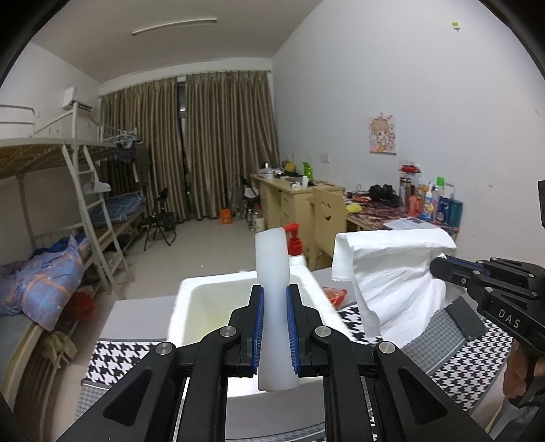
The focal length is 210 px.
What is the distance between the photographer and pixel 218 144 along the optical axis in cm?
330.6

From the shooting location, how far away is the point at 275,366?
0.304 ft

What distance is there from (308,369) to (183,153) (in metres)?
3.915

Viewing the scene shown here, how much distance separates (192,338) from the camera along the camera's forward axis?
0.637 ft

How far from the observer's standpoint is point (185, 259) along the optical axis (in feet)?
7.315

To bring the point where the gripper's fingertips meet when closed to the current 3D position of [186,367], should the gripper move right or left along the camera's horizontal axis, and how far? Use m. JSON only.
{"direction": "left", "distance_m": 0.033}

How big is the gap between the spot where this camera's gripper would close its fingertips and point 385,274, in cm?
9.2

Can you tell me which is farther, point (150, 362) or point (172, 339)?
point (172, 339)

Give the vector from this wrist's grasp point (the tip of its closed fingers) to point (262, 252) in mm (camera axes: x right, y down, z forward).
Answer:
(-7, -24, 9)

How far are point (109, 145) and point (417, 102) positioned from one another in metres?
3.003

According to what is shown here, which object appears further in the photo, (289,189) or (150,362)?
(289,189)

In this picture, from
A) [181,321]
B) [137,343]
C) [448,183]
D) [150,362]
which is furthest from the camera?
[448,183]

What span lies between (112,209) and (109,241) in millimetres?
1211

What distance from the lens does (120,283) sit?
5.647 ft

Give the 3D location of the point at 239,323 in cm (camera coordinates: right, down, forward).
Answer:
(-1.6, 3.9, 8.8)

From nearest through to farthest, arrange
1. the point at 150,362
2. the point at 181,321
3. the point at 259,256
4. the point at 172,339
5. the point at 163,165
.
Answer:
the point at 150,362 < the point at 259,256 < the point at 172,339 < the point at 181,321 < the point at 163,165

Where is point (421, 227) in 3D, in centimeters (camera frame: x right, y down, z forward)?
(71.5, -4.2, 83.5)

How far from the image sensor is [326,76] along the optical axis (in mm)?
1724

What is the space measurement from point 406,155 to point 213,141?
10.037 feet

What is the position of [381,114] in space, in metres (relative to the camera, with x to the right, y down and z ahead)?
(0.816, -0.931, 1.247)

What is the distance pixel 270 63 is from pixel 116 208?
3.724 metres

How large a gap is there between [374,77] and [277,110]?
8.068 ft

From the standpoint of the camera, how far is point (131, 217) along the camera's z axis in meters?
2.504

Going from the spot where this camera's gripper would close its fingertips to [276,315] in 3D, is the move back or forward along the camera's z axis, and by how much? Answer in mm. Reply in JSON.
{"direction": "back", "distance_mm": 23}

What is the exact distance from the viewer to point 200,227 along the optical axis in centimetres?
323.1

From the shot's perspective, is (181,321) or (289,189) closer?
(181,321)

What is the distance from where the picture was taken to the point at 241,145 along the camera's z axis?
343.3cm
